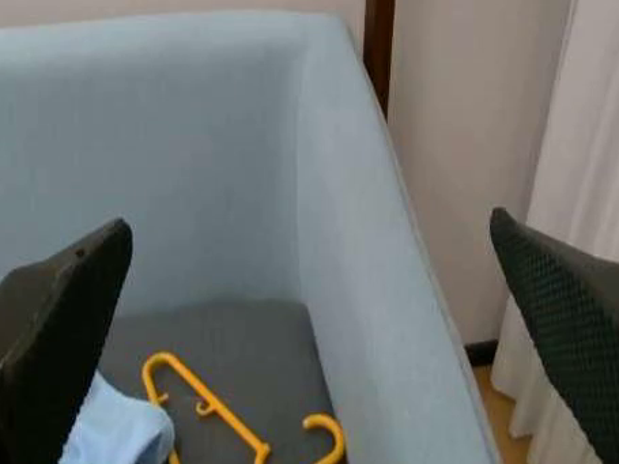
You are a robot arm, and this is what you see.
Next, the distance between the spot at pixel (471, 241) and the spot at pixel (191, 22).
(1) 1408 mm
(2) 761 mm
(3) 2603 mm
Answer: (2)
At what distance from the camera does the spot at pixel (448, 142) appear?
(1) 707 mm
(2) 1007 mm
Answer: (2)
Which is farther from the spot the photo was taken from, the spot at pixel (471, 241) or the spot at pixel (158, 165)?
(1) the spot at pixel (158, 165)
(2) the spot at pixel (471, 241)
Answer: (2)
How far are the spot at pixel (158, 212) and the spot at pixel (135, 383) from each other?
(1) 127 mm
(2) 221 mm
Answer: (2)
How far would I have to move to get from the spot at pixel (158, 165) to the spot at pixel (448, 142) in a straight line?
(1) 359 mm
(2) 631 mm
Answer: (2)
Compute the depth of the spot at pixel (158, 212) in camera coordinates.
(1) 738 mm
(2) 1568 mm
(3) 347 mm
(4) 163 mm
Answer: (1)
